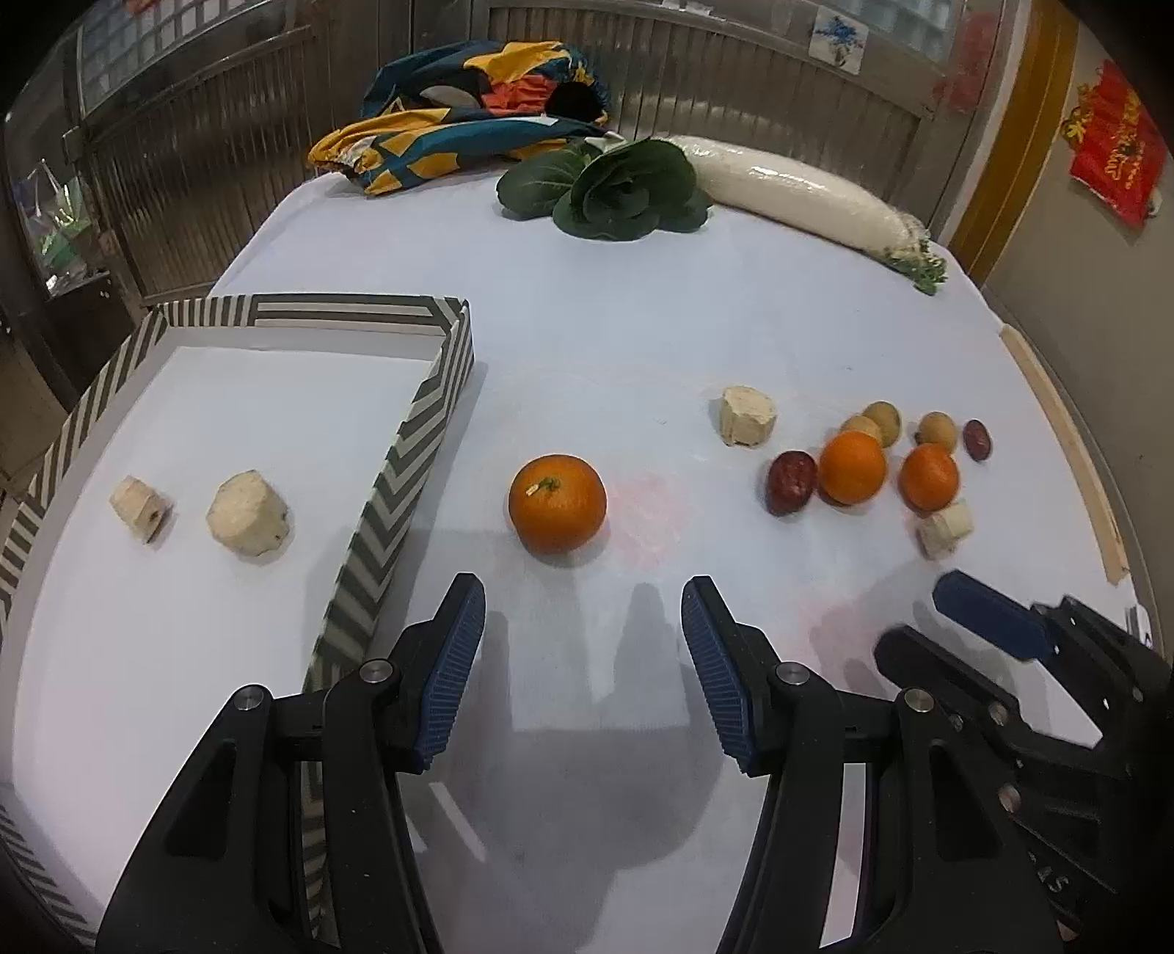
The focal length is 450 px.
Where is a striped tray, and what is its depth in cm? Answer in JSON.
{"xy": [412, 441], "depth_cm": 14.5}
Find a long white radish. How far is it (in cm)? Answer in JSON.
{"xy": [793, 188], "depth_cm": 32.1}
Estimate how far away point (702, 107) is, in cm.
42.4
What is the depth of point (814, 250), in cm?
33.6
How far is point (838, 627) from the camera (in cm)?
14.7
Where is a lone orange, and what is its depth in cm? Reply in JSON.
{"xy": [558, 503], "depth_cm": 13.7}
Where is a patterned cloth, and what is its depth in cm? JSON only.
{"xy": [470, 111], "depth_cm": 31.6}
